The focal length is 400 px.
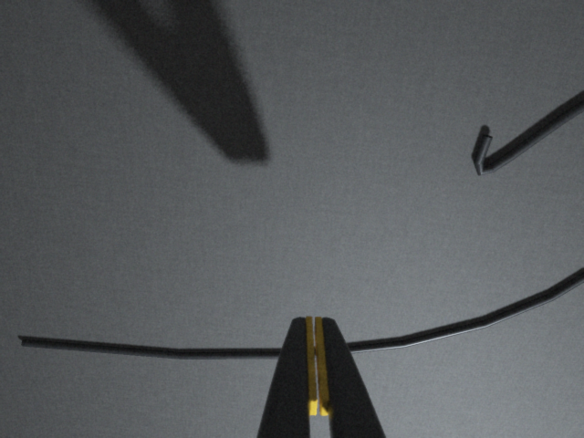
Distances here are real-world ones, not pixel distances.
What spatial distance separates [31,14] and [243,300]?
0.156 meters

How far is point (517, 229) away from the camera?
191 mm

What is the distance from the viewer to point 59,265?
0.211 meters

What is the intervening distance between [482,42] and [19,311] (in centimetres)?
26.6

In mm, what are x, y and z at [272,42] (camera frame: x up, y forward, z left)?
(68, 155, 8)

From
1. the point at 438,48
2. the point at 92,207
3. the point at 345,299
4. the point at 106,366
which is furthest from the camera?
the point at 106,366

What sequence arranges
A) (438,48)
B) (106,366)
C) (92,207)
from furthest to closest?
(106,366)
(92,207)
(438,48)

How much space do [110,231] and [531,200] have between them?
19.9 cm

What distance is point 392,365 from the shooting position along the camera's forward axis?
23.8 centimetres

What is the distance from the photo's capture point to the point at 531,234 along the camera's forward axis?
19.2 centimetres

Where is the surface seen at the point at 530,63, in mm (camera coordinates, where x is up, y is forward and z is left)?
(60, 156, -92)

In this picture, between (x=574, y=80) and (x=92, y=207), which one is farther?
(x=92, y=207)

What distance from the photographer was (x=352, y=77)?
160mm

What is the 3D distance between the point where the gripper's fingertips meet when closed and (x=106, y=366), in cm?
15.9

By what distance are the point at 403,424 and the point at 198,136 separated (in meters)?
0.224

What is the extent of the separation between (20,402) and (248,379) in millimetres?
156

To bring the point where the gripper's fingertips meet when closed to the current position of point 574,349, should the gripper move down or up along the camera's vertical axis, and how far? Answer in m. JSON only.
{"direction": "down", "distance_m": 0.033}

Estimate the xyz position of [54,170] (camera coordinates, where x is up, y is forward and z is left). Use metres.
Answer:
(0.022, 0.185, 0.108)

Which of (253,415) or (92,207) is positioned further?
(253,415)

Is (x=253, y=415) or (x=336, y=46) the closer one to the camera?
(x=336, y=46)

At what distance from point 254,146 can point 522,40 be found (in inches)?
4.39

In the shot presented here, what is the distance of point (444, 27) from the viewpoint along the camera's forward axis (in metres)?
0.151

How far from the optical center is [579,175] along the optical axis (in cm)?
17.7

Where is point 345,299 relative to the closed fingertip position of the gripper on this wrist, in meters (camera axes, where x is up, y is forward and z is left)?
(-0.003, 0.058, -0.020)

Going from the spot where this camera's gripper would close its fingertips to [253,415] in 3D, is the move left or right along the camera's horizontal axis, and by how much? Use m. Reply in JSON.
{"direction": "left", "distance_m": 0.034}

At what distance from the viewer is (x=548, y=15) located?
14.8 cm

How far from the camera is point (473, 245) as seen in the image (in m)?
0.196
